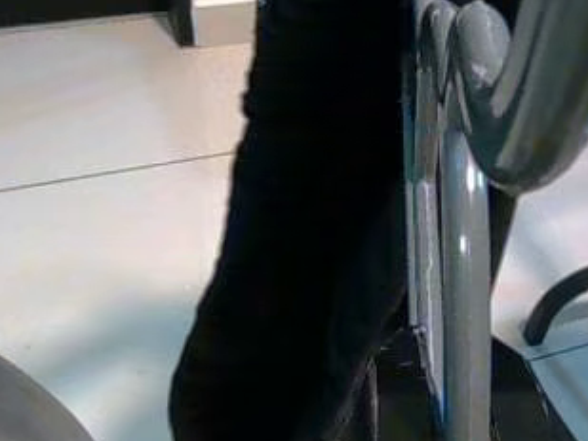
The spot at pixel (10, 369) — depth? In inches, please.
16.7 inches
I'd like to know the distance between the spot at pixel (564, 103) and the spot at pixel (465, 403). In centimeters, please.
3.0 centimeters
